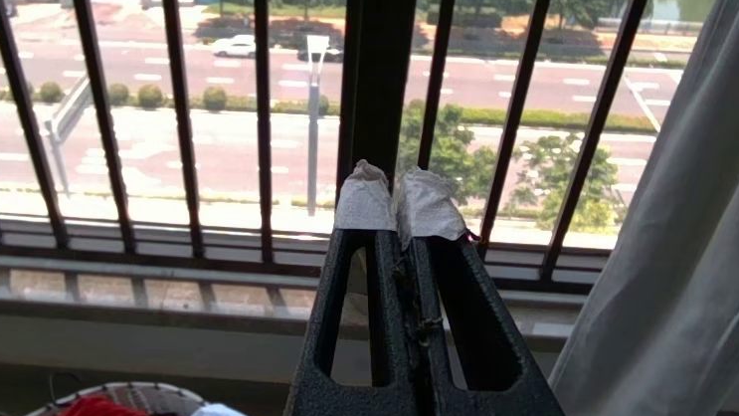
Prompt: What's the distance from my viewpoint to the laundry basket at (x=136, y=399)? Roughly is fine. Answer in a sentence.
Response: From the lens, the laundry basket at (x=136, y=399) is about 935 mm away.

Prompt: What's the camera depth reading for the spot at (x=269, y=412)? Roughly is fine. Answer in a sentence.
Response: From where the picture was taken, the spot at (x=269, y=412) is about 1260 mm away.

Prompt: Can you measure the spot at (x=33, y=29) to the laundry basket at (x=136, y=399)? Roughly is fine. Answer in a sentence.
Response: As the crow flies, the spot at (x=33, y=29) to the laundry basket at (x=136, y=399) is 560 mm.

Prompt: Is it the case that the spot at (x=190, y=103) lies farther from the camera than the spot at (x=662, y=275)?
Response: yes

